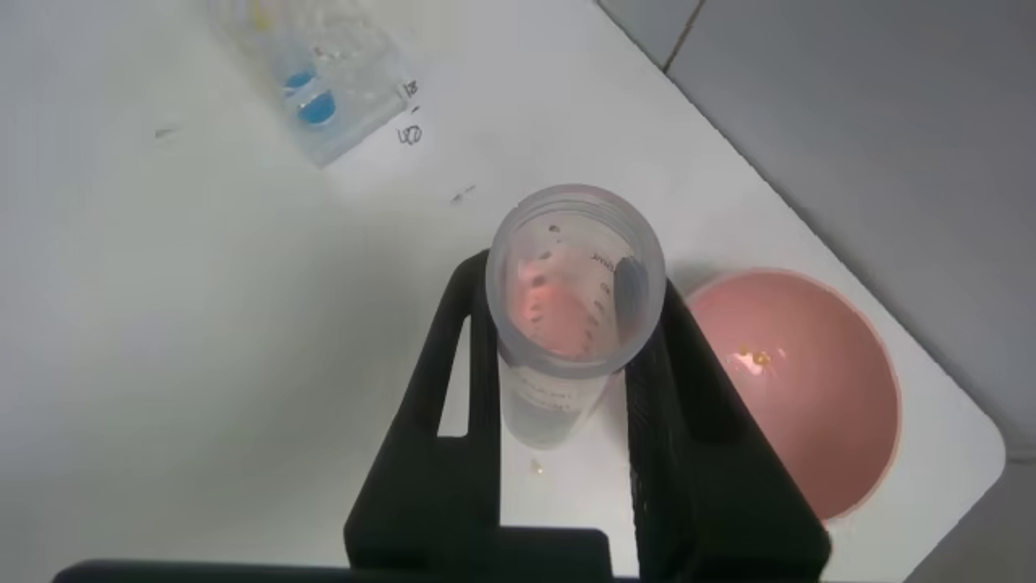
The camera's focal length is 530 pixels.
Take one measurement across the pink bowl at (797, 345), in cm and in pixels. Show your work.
Actual size ≈ 13.8 cm
Opposite edges: (749, 270), (879, 479)
Apparent size = √((879 − 749)² + (479 − 270)²) = 246 px
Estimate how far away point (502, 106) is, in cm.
41.1
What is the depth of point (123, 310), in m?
0.364
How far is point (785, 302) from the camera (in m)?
0.334
